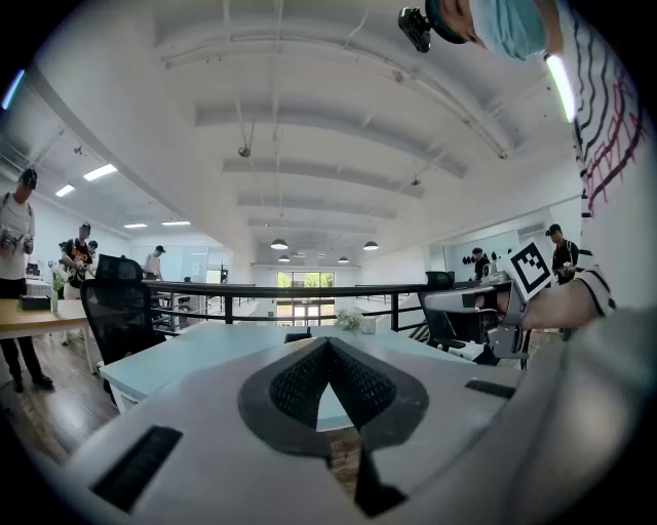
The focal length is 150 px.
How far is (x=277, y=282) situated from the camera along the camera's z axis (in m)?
6.303

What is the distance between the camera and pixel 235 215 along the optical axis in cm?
470.0

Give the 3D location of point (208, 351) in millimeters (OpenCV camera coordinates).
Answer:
(-532, 394, 530)

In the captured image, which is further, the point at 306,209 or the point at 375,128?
the point at 306,209

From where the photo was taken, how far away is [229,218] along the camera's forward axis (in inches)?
168.91

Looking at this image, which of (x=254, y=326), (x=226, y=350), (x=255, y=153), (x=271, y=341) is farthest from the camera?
(x=255, y=153)

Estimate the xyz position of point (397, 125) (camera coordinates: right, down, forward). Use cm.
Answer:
(136.7, -273.5, 232.7)

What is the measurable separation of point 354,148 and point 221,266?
5.520 meters

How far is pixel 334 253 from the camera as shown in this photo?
6.978 meters

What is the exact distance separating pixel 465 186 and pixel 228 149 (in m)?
6.288

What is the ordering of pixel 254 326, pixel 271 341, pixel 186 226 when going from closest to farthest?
pixel 271 341, pixel 254 326, pixel 186 226

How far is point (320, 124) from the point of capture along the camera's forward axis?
2.263 metres

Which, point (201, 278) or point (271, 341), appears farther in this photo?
point (201, 278)

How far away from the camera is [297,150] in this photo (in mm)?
3098

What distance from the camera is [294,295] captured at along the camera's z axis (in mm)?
1177

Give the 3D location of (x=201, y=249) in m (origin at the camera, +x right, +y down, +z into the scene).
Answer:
(-4.556, -0.471, 4.638)

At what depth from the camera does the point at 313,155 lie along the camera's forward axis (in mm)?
3303

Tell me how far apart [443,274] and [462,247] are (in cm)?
519.7

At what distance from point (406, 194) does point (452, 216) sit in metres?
1.644

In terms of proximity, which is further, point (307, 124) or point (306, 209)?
point (306, 209)

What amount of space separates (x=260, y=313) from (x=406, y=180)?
9.090m

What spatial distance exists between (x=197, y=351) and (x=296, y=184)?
4710mm

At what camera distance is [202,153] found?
232.2cm
